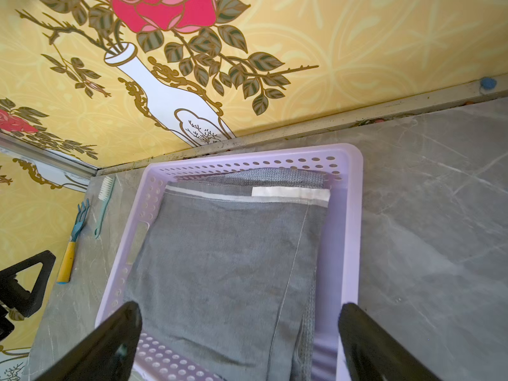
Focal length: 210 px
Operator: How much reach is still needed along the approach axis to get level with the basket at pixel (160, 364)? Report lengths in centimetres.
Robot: 7.6
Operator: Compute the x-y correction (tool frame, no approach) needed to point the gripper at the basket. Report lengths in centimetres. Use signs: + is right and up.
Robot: (-8.7, -19.3)
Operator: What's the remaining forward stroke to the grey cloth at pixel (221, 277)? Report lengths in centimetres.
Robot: 12.9
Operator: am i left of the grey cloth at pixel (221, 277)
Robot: No.
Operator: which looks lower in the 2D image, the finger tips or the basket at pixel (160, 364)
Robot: The basket at pixel (160, 364).
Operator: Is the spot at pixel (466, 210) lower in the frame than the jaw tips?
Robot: No.
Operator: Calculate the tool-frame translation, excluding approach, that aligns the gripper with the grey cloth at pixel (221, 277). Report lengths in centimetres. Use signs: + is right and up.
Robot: (-1.6, -11.8)
